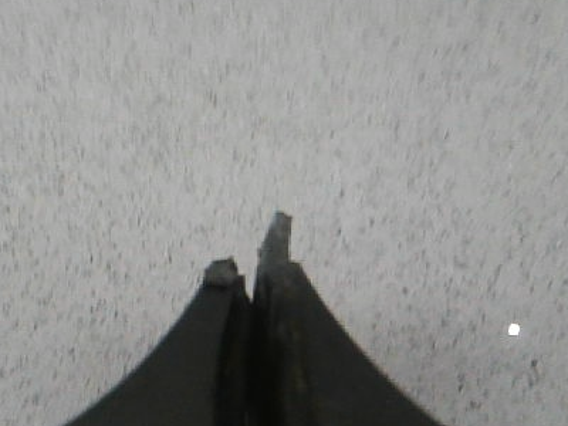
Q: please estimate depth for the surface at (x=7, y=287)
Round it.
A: about 0.33 metres
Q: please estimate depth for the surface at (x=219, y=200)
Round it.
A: about 0.35 metres
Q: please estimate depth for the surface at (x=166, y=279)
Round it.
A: about 0.33 metres
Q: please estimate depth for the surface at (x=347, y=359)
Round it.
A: about 0.09 metres
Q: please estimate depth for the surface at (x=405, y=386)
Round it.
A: about 0.31 metres
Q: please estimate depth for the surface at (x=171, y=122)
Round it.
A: about 0.36 metres
